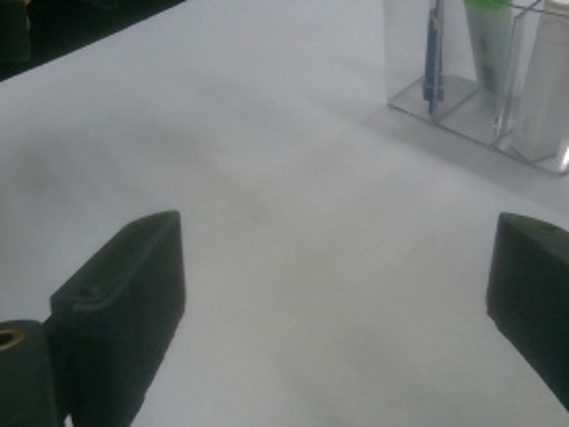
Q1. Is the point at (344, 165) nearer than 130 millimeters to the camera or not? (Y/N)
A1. N.

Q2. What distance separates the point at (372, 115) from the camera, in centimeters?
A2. 30.7 centimeters.

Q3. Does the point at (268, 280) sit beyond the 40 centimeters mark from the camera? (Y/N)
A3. N.

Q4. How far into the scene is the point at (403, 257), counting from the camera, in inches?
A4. 8.7 inches.

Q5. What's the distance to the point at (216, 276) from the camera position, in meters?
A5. 0.234 meters.

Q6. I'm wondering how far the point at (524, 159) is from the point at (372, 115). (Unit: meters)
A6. 0.102 meters.

